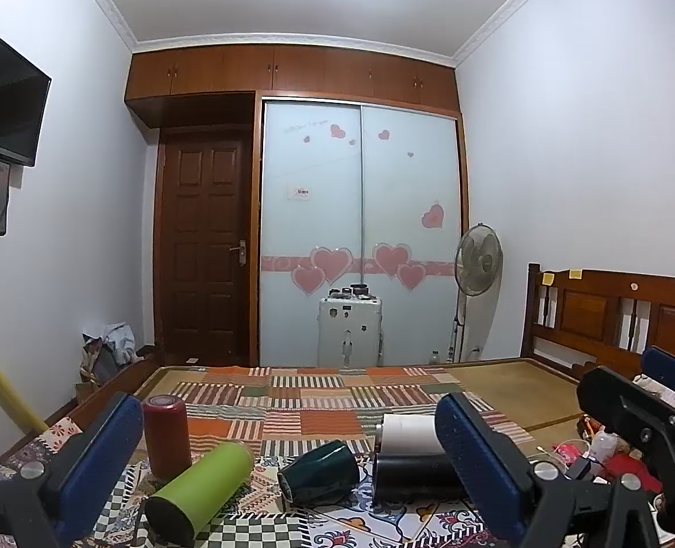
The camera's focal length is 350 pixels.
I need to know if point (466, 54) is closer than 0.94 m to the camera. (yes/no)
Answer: No.
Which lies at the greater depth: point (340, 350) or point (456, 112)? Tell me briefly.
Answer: Of the pair point (340, 350) and point (456, 112), the one farther out is point (456, 112).
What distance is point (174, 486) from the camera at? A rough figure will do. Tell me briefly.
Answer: From the lens, point (174, 486) is about 0.3 m away.
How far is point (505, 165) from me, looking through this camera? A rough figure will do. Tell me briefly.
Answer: Point (505, 165) sits 2.0 m from the camera.
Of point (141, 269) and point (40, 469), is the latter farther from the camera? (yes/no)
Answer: No.
